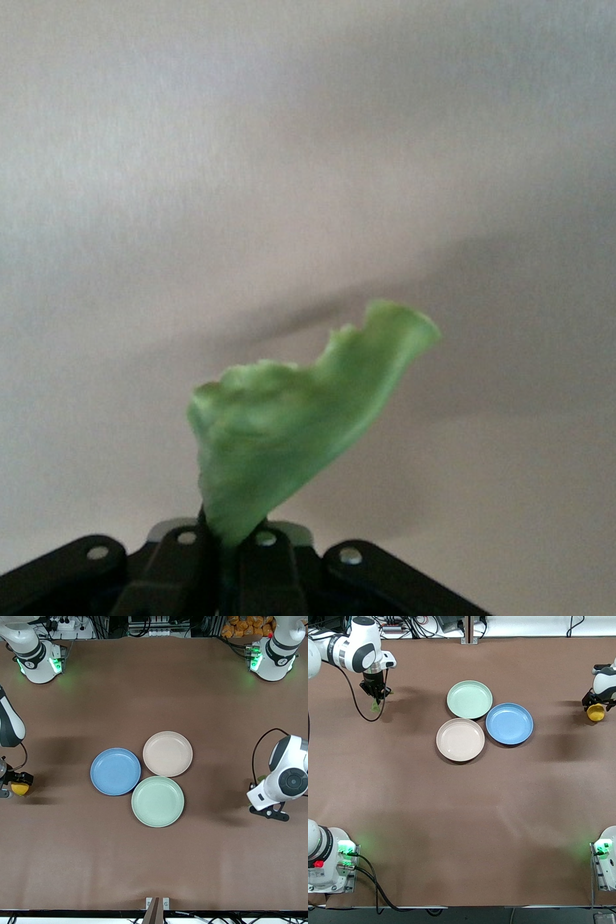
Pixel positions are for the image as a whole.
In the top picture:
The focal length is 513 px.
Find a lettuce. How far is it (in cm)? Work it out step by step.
Position in the image: (285, 430)
Edges: (258, 361), (341, 453)
Size in pixels = √((341 − 258)² + (453 − 361)²) = 124 px
Real size ≈ 3.0 cm
Distance = focal length × real size / size in pixels = 513 × 3.0 / 124 = 12.4 cm
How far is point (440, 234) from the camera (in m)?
0.170
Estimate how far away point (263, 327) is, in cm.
18.8
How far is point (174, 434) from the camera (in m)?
0.209
